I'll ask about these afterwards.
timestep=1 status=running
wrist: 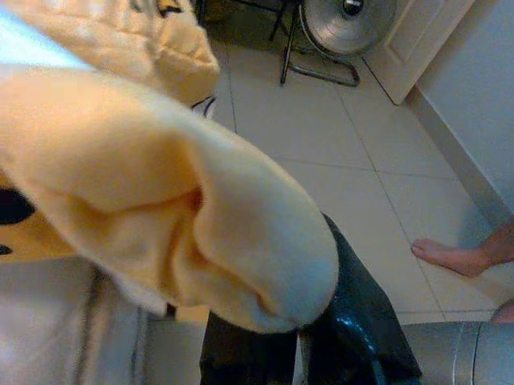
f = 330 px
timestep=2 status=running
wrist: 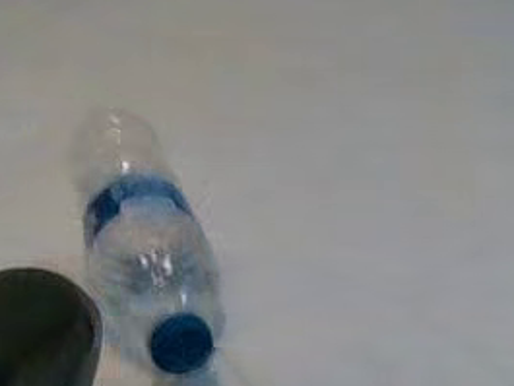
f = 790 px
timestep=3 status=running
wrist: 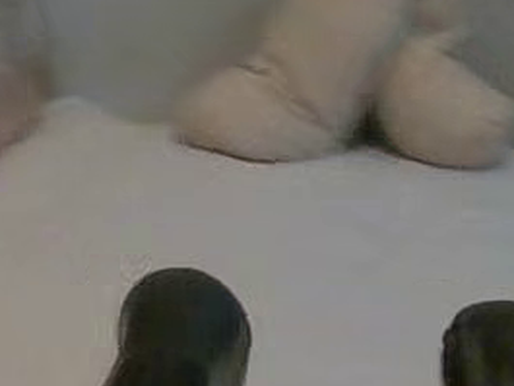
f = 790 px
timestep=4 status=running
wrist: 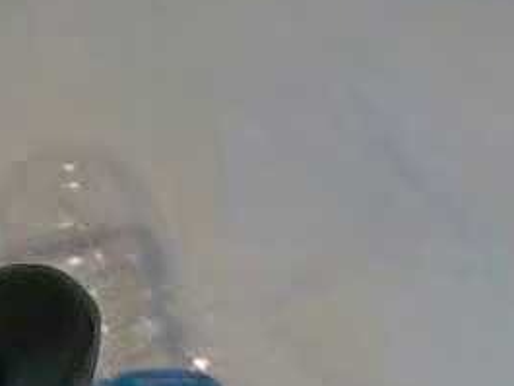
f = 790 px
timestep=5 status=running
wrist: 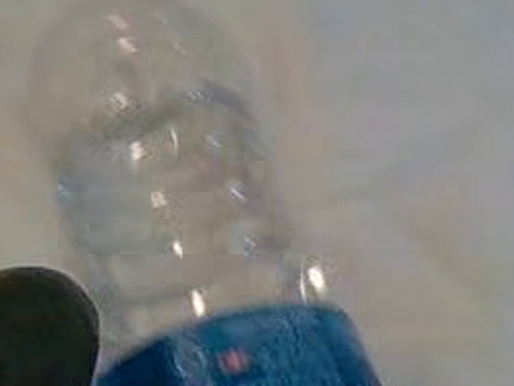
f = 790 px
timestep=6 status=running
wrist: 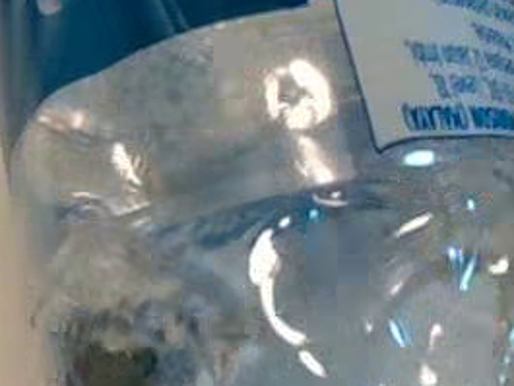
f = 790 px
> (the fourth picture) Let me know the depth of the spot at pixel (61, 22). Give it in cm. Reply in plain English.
About 45.4 cm.
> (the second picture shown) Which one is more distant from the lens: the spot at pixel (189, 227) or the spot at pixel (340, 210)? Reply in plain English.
It's the spot at pixel (340, 210).
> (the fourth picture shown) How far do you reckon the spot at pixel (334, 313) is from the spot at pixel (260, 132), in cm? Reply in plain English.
I get 11.4 cm.
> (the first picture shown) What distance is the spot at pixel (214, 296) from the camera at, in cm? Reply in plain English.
About 5.8 cm from the camera.
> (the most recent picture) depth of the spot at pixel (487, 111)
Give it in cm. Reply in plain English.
It's about 6.8 cm away.
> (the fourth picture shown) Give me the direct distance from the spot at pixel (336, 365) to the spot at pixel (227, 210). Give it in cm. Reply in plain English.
9.0 cm or so.
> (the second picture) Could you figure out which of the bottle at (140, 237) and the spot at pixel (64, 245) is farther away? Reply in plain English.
The spot at pixel (64, 245) is the more distant one.
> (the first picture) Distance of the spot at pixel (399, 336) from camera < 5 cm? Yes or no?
no
